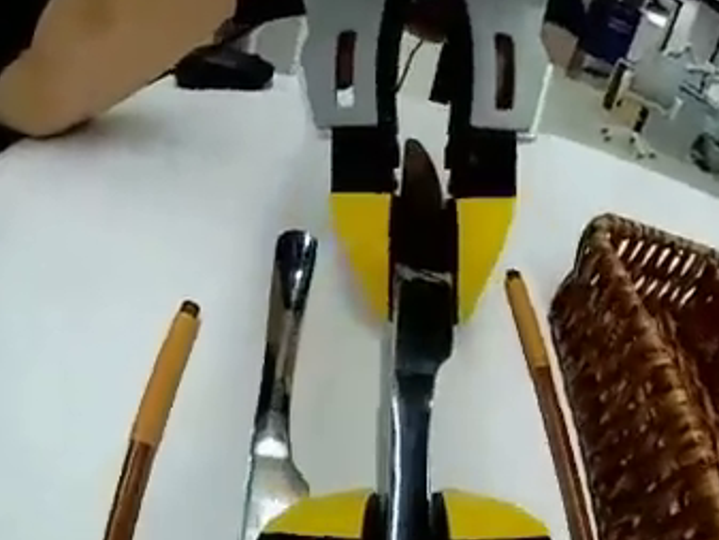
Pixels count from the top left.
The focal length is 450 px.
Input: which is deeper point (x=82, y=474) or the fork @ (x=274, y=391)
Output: the fork @ (x=274, y=391)
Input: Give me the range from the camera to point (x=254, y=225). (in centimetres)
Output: 22.5 cm
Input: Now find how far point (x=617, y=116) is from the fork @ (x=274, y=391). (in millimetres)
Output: 4524 mm
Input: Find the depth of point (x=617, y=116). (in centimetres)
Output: 360.9 cm
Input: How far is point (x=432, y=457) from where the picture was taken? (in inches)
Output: 5.5 in
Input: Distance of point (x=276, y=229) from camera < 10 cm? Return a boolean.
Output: false
